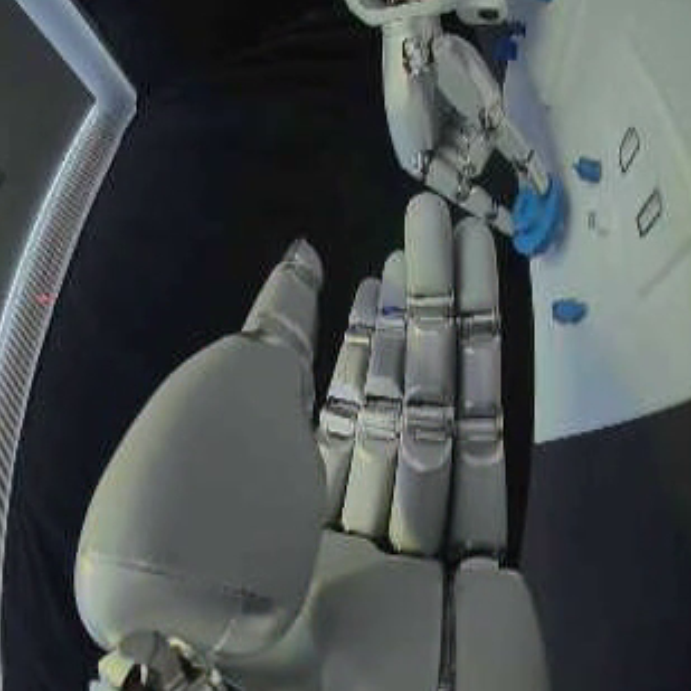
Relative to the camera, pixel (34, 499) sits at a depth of 26.4 in.
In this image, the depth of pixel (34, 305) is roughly 33.6 in.
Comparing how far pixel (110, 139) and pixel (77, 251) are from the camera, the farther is pixel (110, 139).
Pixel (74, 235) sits 40.8 in from the camera.
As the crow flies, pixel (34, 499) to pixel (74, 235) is 39.7 in.
